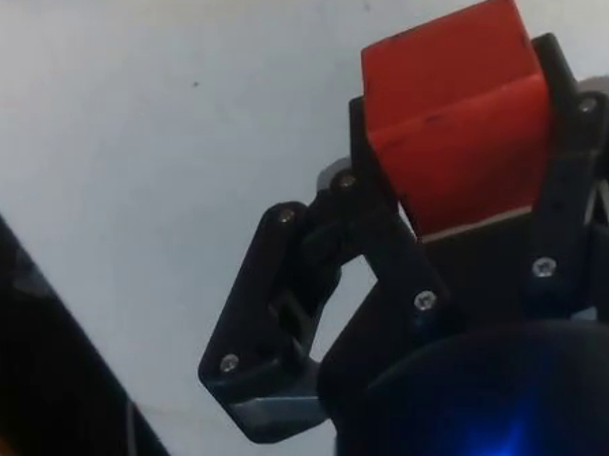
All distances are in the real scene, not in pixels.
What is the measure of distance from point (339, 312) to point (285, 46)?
21.1 cm

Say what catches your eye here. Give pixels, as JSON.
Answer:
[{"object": "red block", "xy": [458, 123]}]

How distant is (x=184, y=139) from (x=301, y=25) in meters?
0.111

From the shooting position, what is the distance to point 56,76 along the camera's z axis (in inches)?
19.67

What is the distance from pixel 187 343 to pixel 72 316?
93mm

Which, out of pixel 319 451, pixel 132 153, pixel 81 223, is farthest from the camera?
pixel 319 451

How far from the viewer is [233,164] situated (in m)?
0.521

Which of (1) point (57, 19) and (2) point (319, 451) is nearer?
(1) point (57, 19)

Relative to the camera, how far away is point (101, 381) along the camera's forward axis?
77.9cm

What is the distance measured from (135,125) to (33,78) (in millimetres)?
64

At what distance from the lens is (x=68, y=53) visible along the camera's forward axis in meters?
0.488

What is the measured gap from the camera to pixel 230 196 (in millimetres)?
538

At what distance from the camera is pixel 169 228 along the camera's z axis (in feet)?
1.852

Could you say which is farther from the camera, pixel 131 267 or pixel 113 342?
pixel 113 342

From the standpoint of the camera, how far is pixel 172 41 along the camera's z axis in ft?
1.546

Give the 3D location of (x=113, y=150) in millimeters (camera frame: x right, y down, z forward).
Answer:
(-120, -49, 529)

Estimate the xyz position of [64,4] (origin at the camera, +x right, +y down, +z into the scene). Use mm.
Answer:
(-132, -124, 468)

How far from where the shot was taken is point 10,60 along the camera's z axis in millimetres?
497
